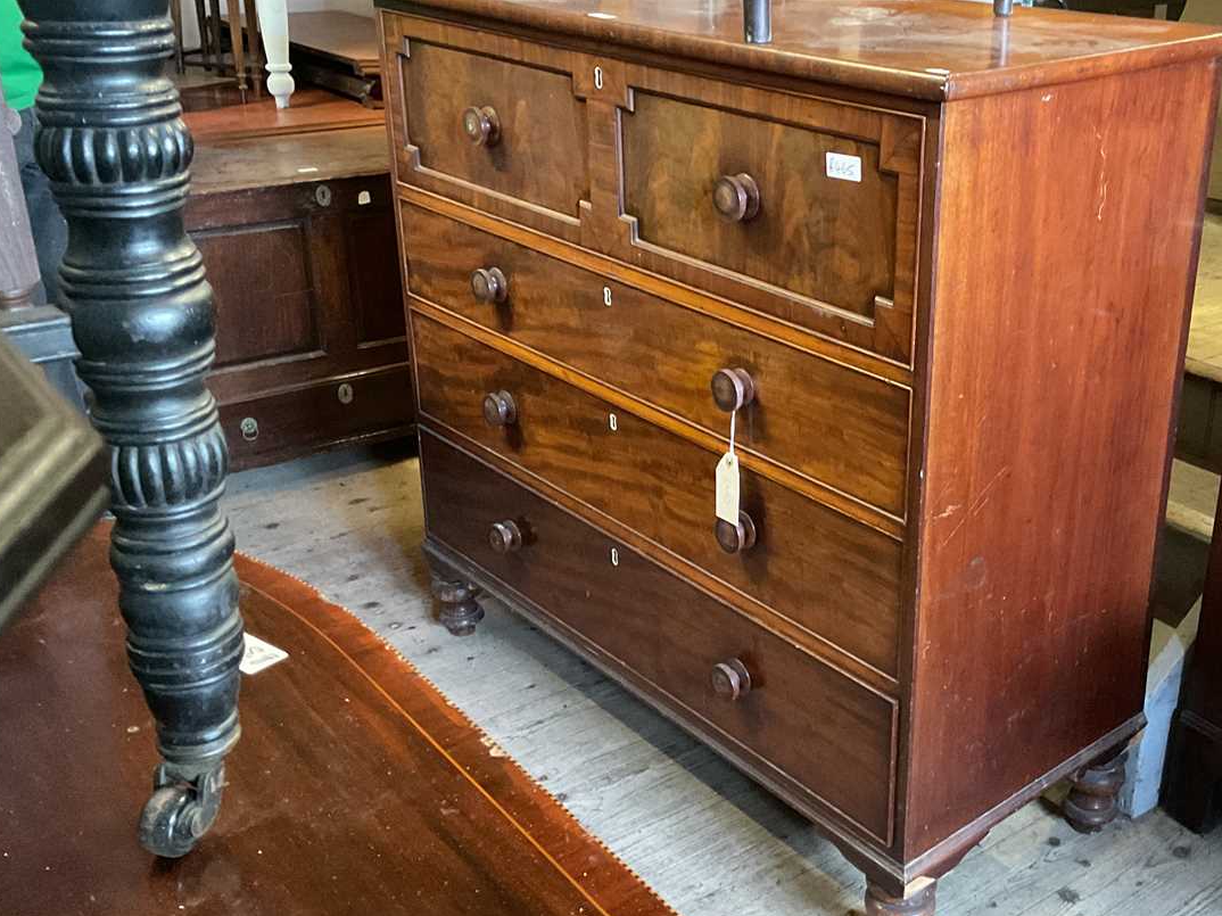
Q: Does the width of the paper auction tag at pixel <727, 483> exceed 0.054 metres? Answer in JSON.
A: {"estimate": false}
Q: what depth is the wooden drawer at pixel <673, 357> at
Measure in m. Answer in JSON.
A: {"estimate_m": 2.39}
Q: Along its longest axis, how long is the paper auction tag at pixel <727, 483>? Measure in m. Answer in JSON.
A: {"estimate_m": 0.13}
